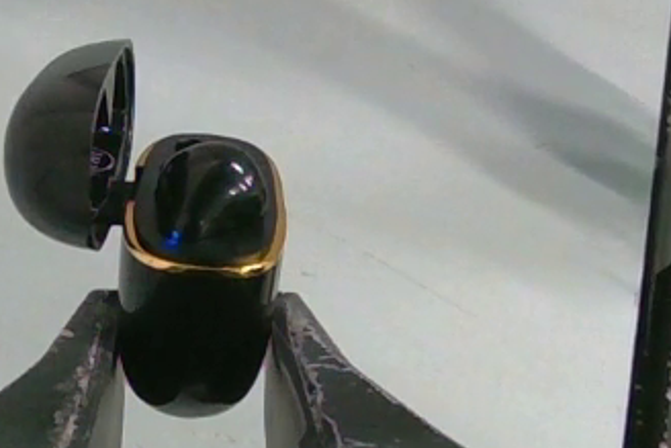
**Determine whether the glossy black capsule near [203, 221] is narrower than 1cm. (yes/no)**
no

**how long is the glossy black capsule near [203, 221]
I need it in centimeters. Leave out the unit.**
4.0

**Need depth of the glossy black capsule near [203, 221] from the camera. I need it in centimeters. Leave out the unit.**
11.5

